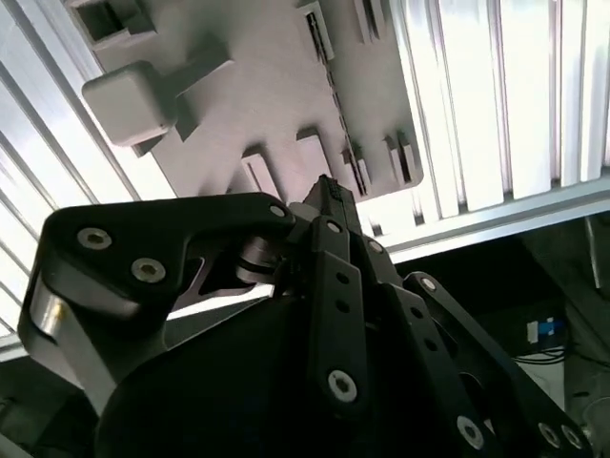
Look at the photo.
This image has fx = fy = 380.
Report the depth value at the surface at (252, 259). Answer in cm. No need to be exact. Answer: 11 cm
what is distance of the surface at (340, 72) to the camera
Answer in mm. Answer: 274 mm
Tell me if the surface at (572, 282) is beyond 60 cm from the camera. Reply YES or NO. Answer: YES
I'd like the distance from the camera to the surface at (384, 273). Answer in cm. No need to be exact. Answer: 11 cm
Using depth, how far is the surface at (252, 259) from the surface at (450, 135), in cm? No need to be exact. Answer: 25 cm
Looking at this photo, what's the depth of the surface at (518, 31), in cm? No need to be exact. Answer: 26 cm
